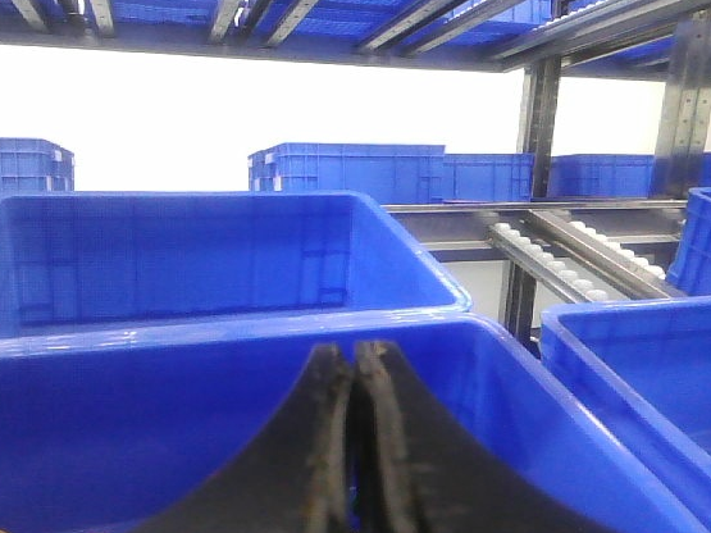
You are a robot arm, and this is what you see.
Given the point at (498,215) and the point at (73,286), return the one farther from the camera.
The point at (498,215)
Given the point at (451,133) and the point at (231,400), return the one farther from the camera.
The point at (451,133)
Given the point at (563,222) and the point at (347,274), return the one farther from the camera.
The point at (563,222)
